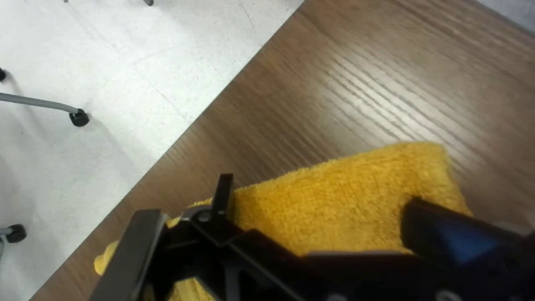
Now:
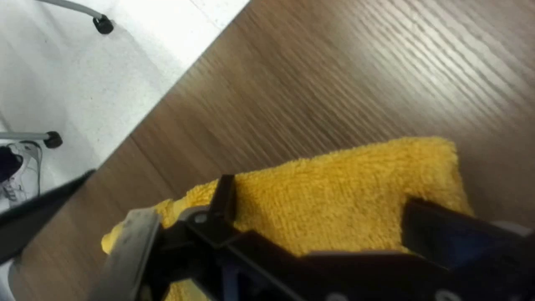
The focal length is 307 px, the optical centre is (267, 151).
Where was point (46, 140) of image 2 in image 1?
[8, 235]
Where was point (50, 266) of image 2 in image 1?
out of view
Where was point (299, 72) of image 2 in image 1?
hidden
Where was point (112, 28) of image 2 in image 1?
[87, 121]
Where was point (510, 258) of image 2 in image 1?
on the gripper
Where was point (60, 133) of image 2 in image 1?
[26, 225]
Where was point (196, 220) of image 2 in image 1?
on the gripper
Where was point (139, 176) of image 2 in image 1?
out of view
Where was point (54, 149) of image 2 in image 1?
[16, 244]
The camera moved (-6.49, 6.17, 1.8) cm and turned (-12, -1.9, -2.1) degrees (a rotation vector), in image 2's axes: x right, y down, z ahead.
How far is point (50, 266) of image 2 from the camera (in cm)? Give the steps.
In image 1: out of view, so can't triangulate
Depth by eye ≈ 20.1 cm
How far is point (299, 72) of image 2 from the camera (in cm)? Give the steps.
In image 1: hidden, so can't triangulate
Depth by eye ≈ 15.2 cm
